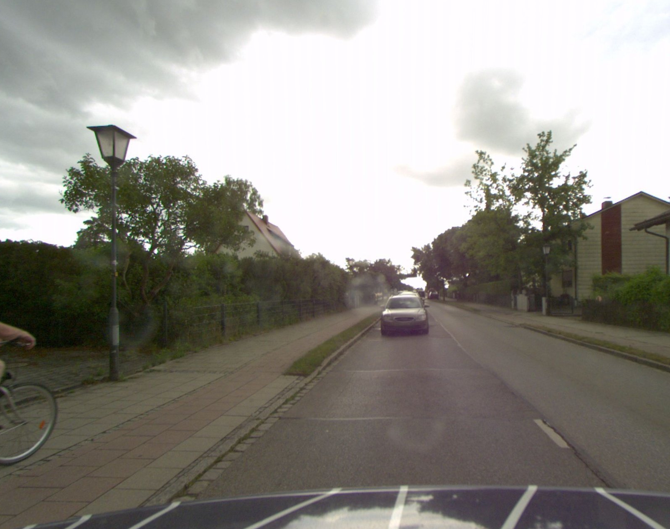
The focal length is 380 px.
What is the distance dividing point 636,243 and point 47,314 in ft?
107

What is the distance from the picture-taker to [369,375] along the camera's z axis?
7.50m

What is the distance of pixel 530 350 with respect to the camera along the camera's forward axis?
9.46m

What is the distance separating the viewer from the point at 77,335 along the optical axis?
1037 cm

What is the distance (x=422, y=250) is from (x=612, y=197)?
40.2 metres

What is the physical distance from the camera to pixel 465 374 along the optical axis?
7.07 m

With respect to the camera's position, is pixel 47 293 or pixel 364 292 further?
pixel 364 292

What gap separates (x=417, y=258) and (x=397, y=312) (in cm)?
5589

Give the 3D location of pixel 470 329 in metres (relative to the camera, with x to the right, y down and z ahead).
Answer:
(5.82, 2.76, 15.22)

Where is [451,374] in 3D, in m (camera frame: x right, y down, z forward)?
(2.34, 2.18, 7.12)

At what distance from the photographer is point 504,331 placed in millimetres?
13994

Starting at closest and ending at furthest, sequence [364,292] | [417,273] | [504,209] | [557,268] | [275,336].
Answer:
1. [275,336]
2. [557,268]
3. [504,209]
4. [364,292]
5. [417,273]

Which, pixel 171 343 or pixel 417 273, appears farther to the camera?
pixel 417 273

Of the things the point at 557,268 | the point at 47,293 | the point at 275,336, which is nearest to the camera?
the point at 47,293

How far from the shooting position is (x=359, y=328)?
15.5 m

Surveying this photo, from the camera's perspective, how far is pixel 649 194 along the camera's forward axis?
24750mm

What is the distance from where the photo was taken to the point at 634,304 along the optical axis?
11.6 m

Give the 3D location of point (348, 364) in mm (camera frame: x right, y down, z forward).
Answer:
(384, 2349, 8871)

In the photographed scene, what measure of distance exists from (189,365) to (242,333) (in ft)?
11.7

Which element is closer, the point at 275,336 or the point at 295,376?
the point at 295,376

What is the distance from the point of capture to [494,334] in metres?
13.2

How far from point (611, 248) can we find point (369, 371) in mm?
26730

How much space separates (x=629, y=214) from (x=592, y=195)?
10.1 ft
